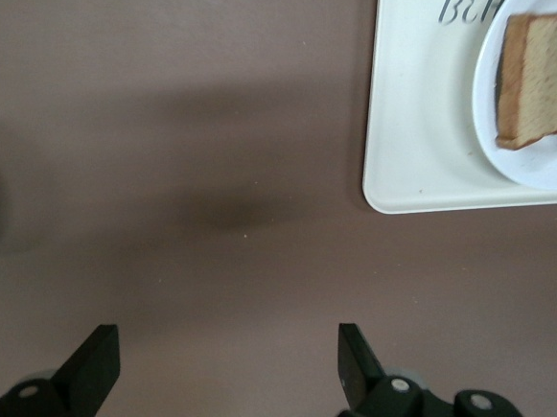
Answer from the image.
Prompt: Should the arm shift up or down, in the image from its camera, to be aimed at the white plate @ (530,167)? Reply in plain English.
Response: Up from the camera's view.

Prompt: Test item: indicate whether the bread slice is located left or right of the gripper. Reply in plain English.
Response: It's right for the bread slice.

Prompt: Relative to the hand, does the white plate @ (530,167) fall on the left or right? Reply in plain English.
Response: It's right for the white plate @ (530,167).

Prompt: How far in the gripper's pointing direction does the white plate @ (530,167) lie beyond the fingertips? Report lengths in cm. Reply in plain English.
Response: 21.5 cm forward.

